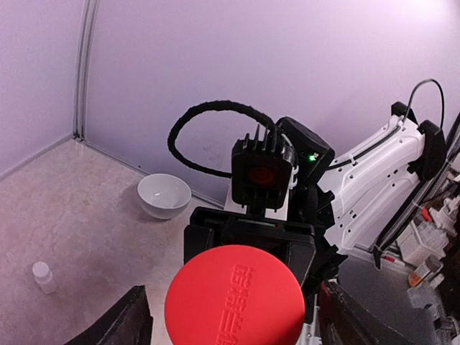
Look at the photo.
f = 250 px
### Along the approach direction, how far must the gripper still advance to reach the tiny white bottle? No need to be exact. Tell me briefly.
5 inches along the approach axis.

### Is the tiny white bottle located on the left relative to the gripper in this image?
yep

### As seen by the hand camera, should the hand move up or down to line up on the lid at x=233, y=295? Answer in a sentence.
The answer is up.

